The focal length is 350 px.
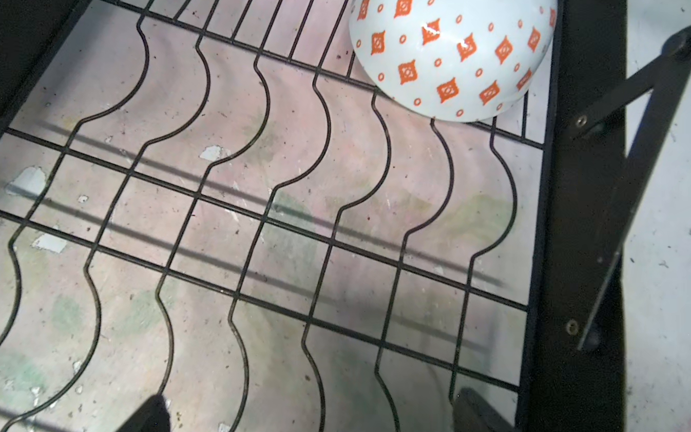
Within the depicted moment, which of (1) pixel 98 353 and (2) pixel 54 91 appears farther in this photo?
(2) pixel 54 91

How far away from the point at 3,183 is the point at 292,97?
16.8cm

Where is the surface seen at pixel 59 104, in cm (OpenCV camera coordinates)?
(-16.8, -6.1, 18.5)

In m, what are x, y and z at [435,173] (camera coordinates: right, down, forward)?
(0.053, -0.024, 0.219)

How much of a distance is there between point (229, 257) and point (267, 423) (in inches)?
3.09

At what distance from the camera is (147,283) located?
0.171m

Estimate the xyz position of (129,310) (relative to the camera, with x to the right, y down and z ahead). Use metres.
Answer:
(-0.111, 0.045, 0.166)

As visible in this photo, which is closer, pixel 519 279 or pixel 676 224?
pixel 519 279

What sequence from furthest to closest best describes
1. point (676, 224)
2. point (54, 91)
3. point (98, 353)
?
point (676, 224) → point (54, 91) → point (98, 353)

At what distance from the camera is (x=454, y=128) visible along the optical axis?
0.230m

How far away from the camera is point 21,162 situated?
0.174 metres

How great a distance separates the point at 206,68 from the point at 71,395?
180 mm

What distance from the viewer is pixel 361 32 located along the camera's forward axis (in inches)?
7.80

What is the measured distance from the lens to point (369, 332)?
0.187 meters

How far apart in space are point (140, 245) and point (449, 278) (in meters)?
0.170

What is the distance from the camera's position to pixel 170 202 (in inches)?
7.18

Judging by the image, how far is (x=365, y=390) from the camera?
180 millimetres

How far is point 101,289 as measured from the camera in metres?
0.166

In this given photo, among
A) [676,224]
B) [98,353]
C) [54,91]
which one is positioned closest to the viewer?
[98,353]

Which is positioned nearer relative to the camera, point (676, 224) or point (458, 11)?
point (458, 11)

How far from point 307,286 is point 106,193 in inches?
4.76

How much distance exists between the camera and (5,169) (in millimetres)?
171

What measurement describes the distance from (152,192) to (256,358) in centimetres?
10.1
